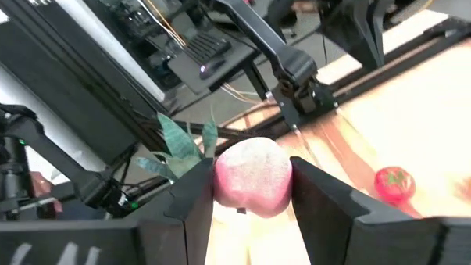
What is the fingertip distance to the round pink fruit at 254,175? approx. 1.6 cm
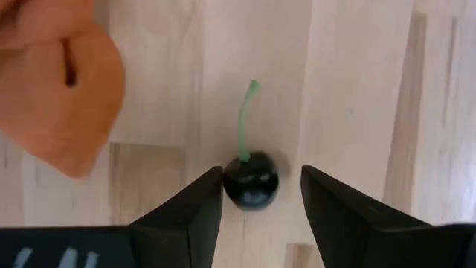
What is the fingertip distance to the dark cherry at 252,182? approx. 1.4 cm
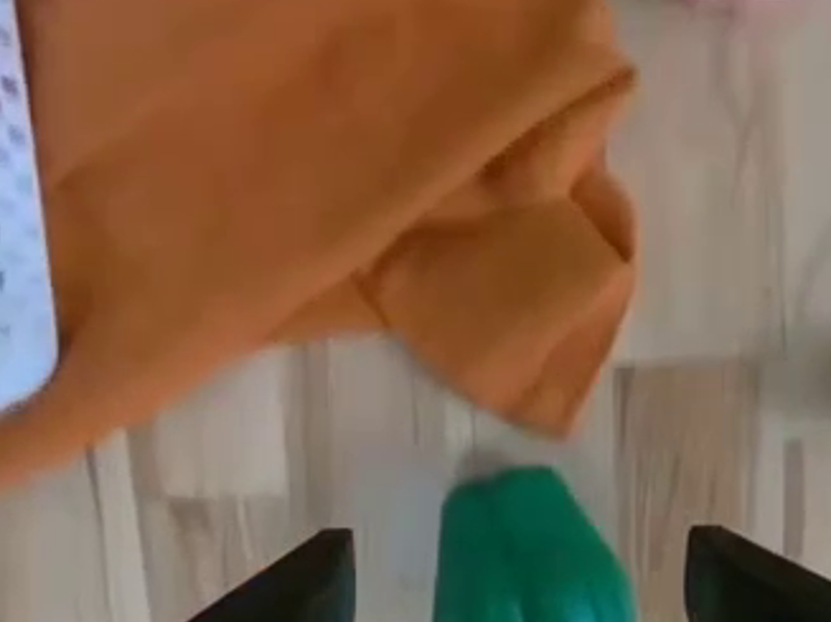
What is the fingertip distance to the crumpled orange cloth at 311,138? approx. 13.0 cm
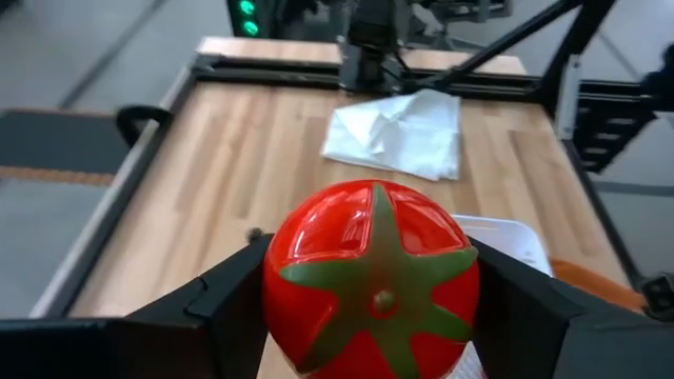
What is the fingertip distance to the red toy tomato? approx. 3.8 cm
